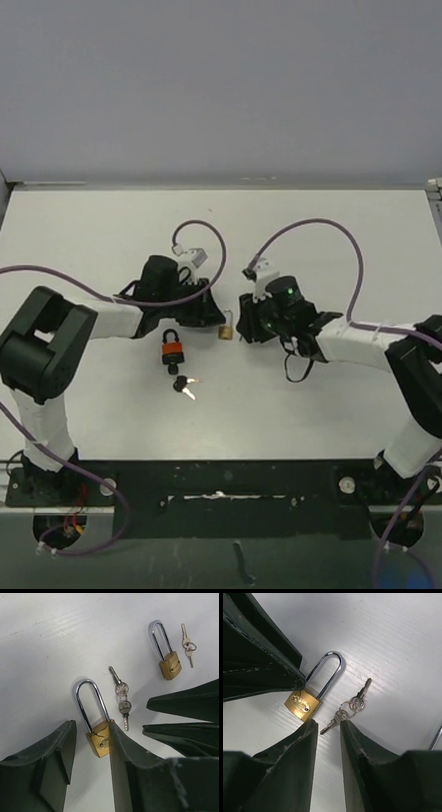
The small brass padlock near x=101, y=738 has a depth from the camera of 0.167 meters.
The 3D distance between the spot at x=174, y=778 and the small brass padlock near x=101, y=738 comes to 0.137 meters.
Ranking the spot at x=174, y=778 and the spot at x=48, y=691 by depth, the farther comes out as the spot at x=48, y=691.
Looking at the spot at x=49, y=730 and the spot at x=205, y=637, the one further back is the spot at x=205, y=637.
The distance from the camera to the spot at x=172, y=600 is 0.240 meters.
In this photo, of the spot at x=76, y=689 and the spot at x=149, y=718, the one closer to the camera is the spot at x=76, y=689.
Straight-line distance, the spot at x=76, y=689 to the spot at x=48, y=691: 0.026 meters.
